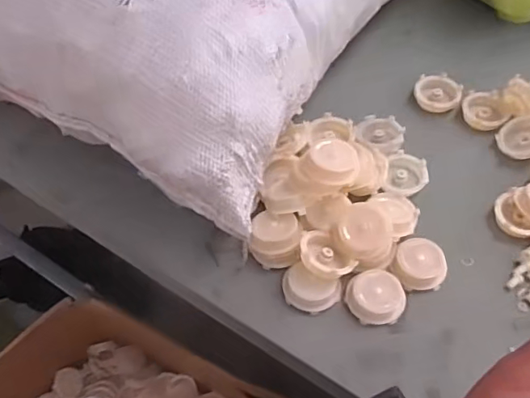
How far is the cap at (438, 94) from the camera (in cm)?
67.7
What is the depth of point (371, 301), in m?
0.499
